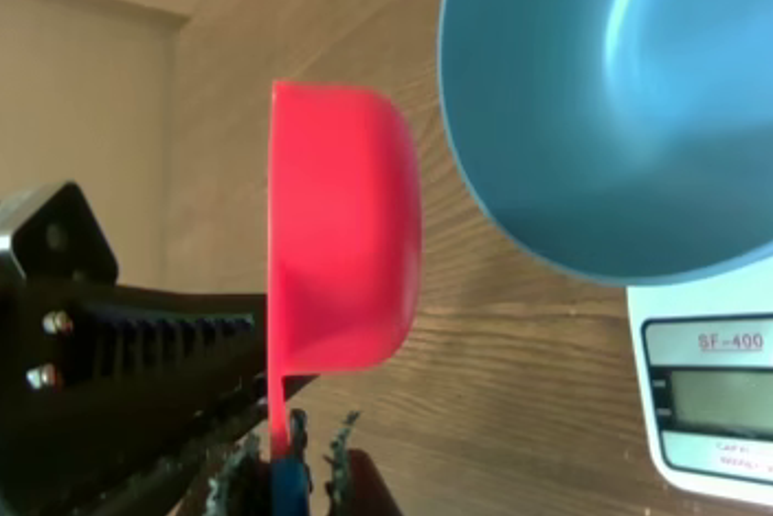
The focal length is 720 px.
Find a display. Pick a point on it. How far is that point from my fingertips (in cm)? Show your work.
Where the fingertips would meet: at (313, 484), depth ≈ 9.5 cm
Display: at (763, 402), depth ≈ 23.1 cm
Forward = object depth - fingertip depth = 23.1 - 9.5 = 13.6 cm
Right of the fingertips ≈ 14.7 cm
Down from the fingertips ≈ 2.4 cm
Distance = √(forward² + right² + down²) = √(13.6² + 14.7² + 2.4²) = 20.2 cm
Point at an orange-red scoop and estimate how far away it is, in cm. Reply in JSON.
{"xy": [343, 167], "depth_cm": 13.1}
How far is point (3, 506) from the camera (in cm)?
13.3
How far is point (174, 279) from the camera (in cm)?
83.6
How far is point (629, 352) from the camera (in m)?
0.30
